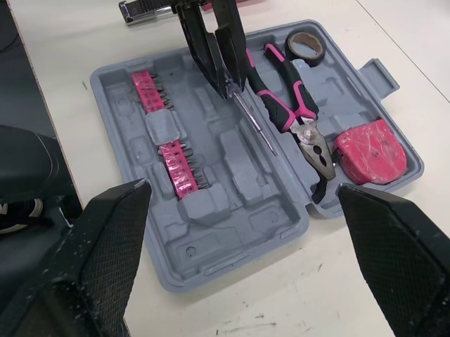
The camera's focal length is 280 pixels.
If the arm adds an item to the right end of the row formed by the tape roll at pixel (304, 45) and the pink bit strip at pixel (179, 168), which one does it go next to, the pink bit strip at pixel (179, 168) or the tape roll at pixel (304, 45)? the tape roll
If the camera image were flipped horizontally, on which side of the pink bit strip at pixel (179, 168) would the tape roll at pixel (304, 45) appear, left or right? left
